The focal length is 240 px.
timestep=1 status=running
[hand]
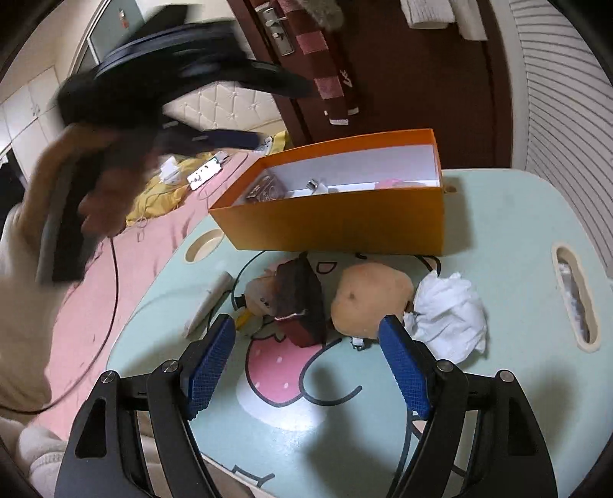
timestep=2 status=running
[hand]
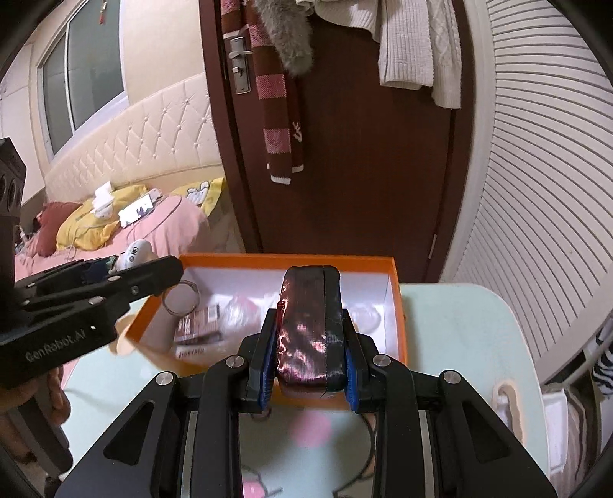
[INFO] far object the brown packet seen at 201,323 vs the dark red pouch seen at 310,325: brown packet
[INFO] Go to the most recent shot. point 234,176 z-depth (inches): 29.2
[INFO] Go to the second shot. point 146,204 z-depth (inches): 28.3
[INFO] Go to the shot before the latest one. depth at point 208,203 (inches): 26.3
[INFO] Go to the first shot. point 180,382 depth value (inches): 2.5
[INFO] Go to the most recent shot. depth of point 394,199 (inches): 27.9
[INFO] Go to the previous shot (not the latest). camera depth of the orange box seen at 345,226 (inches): 7.6
